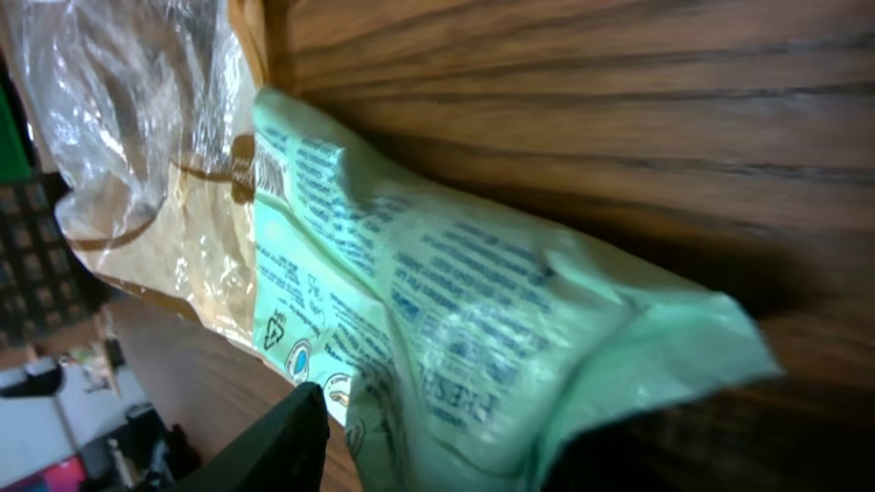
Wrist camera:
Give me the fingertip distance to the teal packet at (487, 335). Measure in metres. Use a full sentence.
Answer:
The teal packet at (487, 335) is located 0.033 metres from the end effector's fingertips.
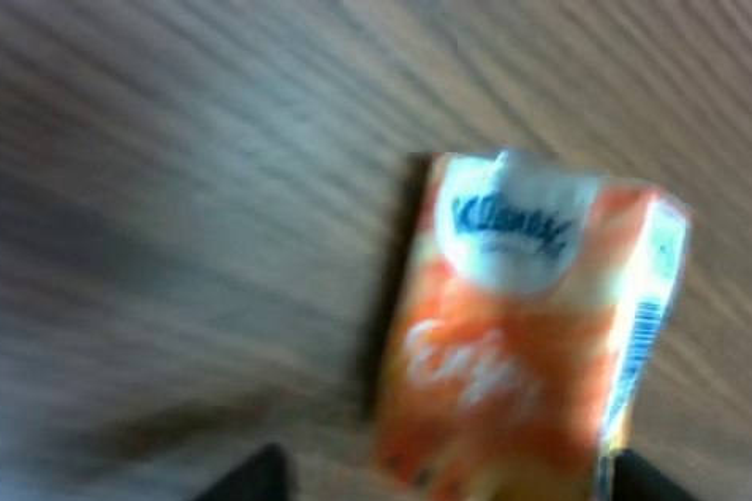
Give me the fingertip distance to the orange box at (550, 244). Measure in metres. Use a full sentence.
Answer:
The orange box at (550, 244) is located 0.046 metres from the end effector's fingertips.
